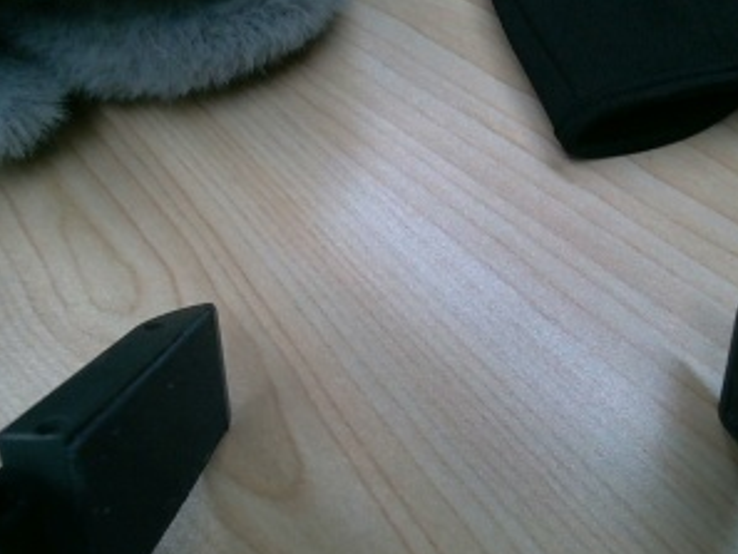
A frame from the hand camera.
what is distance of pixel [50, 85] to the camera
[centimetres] It's about 12.7 centimetres away.
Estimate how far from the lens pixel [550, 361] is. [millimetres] Looks like 99 millimetres.
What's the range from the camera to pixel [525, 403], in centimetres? Estimated at 9.6 centimetres.
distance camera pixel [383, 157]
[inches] Pixel [383, 157] sits about 5.0 inches away.
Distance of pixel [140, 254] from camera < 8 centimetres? nope
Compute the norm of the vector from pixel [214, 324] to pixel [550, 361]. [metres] Best guess: 0.060 metres.
